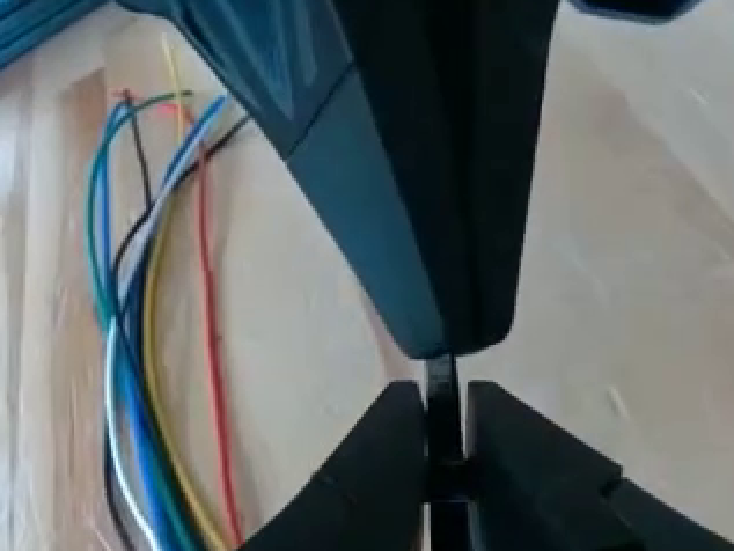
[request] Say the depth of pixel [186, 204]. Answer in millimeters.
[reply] 288 millimeters.
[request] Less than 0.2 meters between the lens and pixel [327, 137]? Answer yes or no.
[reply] Yes
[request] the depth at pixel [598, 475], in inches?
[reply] I'd say 2.9 inches.
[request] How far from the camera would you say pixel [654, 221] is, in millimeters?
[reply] I'd estimate 197 millimeters.
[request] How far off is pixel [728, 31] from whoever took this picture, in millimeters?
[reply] That's 223 millimeters.
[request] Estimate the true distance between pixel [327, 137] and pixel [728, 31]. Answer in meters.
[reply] Roughly 0.177 meters.
